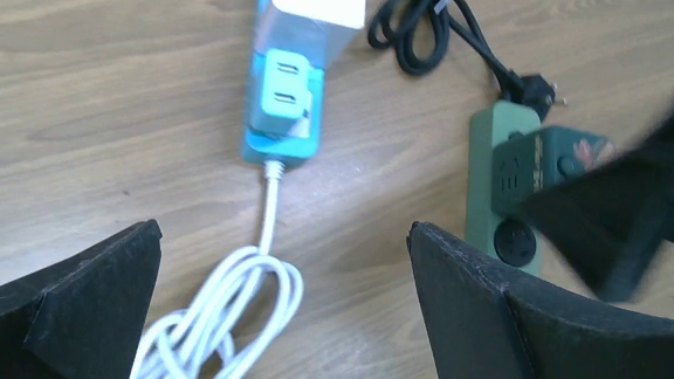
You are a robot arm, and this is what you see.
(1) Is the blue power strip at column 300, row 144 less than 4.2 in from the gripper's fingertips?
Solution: no
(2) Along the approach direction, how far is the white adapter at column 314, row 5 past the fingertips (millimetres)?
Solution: about 162 mm
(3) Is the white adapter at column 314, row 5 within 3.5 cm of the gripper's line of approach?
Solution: yes
